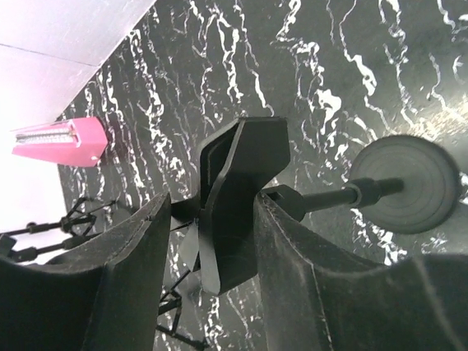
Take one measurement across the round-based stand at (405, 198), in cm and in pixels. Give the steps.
Physical size ≈ 10.7 cm
Opposite edges: (405, 136), (405, 233)
Apparent size = 233 − 136 = 97 px
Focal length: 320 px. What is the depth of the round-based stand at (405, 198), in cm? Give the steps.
Distance = focal length × physical size / apparent size = 320 × 10.7 / 97 = 35.3 cm
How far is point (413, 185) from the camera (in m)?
0.35
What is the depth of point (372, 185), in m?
0.32
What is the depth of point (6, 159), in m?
0.95
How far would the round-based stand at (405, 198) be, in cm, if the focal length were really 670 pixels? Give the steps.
Distance = focal length × physical size / apparent size = 670 × 10.7 / 97 = 73.9 cm
